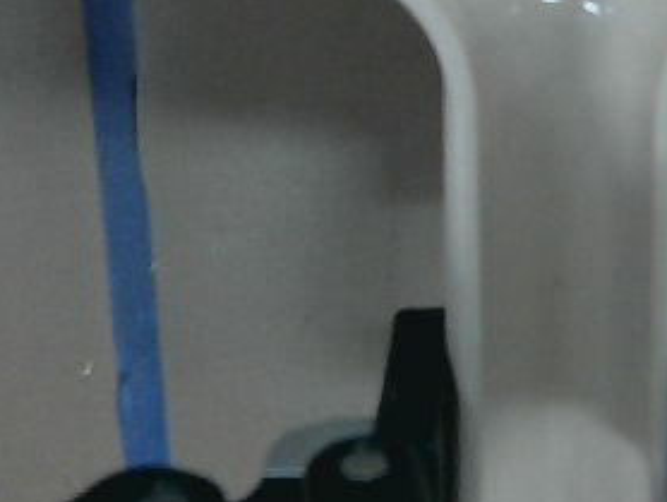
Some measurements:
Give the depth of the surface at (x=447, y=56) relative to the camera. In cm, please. 14.5 cm.
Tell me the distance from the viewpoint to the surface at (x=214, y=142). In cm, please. 24.1 cm.
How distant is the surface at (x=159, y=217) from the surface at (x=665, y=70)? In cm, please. 13.4 cm.
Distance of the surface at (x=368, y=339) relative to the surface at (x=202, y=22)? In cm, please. 7.8 cm.
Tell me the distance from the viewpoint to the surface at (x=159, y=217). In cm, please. 24.7 cm.
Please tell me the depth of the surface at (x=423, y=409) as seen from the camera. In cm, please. 13.0 cm.
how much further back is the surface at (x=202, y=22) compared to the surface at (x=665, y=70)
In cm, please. 9.1 cm.
